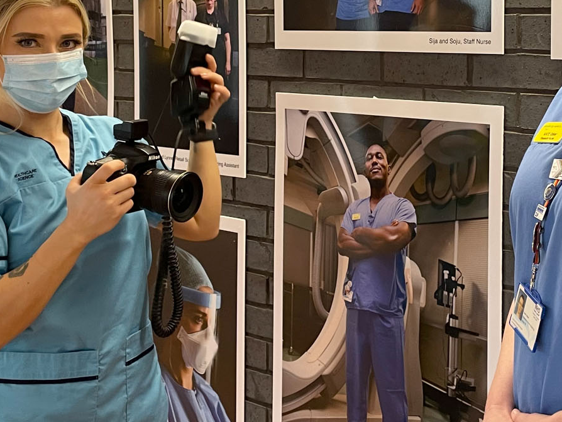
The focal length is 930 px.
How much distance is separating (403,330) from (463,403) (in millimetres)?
223

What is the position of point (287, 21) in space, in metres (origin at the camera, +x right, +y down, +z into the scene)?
(0.02, -0.49, 2.41)

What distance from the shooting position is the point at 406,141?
7.21 feet

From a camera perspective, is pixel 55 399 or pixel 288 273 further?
pixel 288 273

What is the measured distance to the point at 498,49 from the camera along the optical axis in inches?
78.5

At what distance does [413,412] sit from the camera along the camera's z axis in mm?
2260

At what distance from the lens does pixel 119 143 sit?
1.84 m

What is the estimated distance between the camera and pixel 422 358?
2224 mm

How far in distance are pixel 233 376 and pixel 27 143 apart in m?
1.08

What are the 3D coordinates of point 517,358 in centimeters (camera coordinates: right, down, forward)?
(36, 22, 141)

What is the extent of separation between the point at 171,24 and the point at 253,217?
0.61 meters

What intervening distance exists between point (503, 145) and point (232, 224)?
90 centimetres

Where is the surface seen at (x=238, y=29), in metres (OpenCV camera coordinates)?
(-0.11, -0.49, 2.54)

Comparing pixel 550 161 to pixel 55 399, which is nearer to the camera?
pixel 550 161

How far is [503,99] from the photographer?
79.6 inches

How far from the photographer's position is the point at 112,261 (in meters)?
1.92

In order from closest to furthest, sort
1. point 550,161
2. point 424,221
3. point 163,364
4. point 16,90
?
1. point 550,161
2. point 16,90
3. point 424,221
4. point 163,364

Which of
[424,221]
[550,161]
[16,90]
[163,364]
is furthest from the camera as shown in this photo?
[163,364]

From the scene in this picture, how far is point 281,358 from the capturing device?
8.38 ft

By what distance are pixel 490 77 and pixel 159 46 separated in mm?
1112

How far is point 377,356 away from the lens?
2319mm

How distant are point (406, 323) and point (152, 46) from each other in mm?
1150
